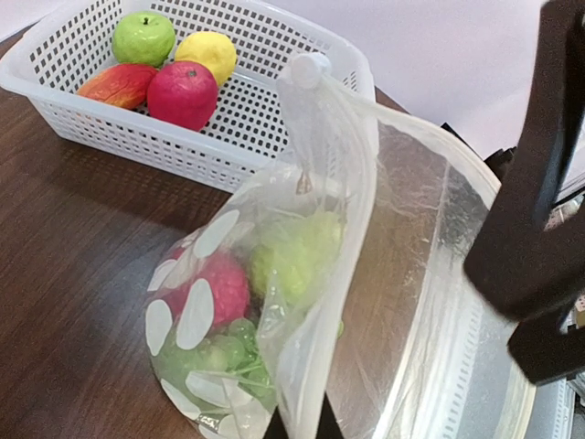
1. Say the depth of the surface at (x=164, y=34).
about 27.6 centimetres
2. Say the depth of the surface at (x=524, y=184).
about 4.4 centimetres
3. Say the depth of the surface at (x=114, y=385).
about 18.9 centimetres
4. Say the depth of the surface at (x=280, y=131).
about 37.1 centimetres
5. Say the depth of the surface at (x=526, y=353).
about 5.8 centimetres
6. Say the depth of the surface at (x=529, y=38).
about 36.6 centimetres
7. what depth is the surface at (x=499, y=172) at
about 35.3 centimetres
